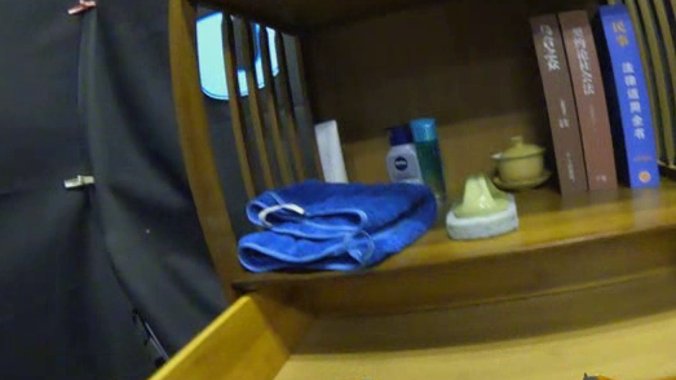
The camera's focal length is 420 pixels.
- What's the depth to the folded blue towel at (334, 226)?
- 422 millimetres
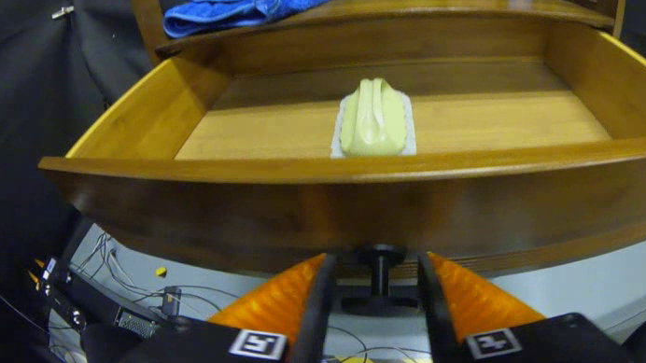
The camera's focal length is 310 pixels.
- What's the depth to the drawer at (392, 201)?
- 117 millimetres
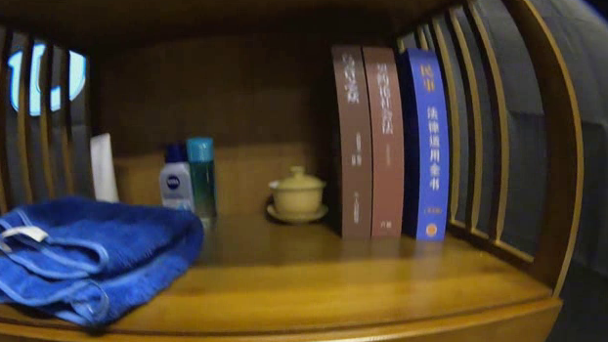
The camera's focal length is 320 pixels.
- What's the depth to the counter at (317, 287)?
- 232 millimetres
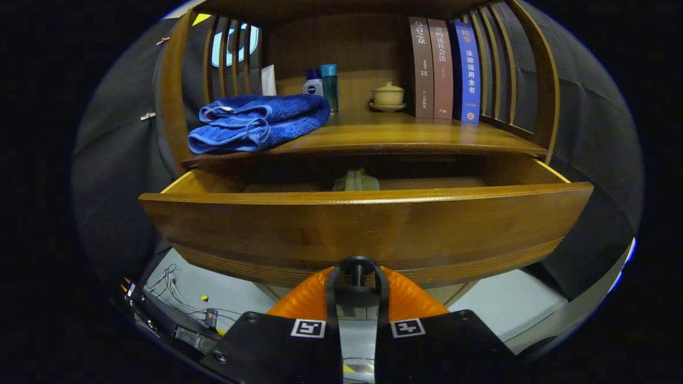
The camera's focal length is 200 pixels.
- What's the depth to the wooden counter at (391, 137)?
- 206 millimetres
